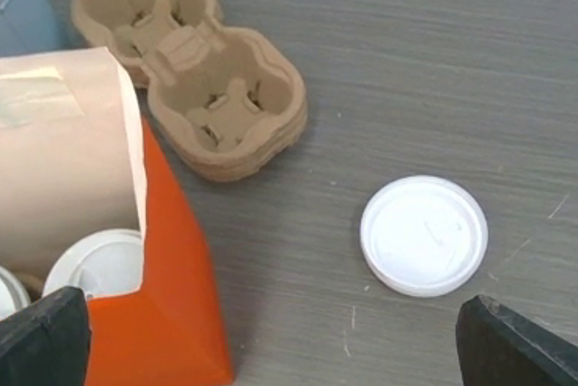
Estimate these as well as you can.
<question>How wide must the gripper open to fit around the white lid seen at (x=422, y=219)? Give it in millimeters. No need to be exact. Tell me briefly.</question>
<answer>That'd be about 92 mm.</answer>
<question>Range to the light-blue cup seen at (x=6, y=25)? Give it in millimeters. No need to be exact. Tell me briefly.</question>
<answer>Depth: 478 mm.</answer>
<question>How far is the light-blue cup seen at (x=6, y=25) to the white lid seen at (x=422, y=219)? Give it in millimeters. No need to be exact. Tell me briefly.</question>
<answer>About 334 mm.</answer>
